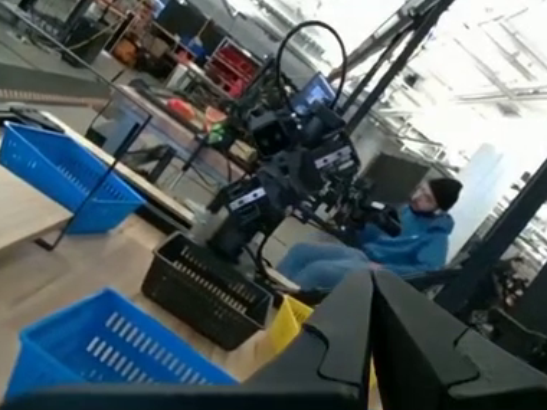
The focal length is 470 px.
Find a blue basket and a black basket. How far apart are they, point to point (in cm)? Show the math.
Blue basket: pixel (39, 169), depth ~ 52.3 cm
Black basket: pixel (199, 288), depth ~ 53.6 cm
Gap across the image ~ 22.4 cm
Depth gap = 53.6 - 52.3 = 1.3 cm
Distance = sqrt(gap across the image**2 + depth gap**2) = sqrt(22.4**2 + 1.3**2) = 22.4 cm
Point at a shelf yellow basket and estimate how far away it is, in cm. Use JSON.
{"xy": [279, 327], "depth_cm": 65.5}
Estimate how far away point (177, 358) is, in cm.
39.6
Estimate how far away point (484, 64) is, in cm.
373.6
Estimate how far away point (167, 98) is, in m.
2.097
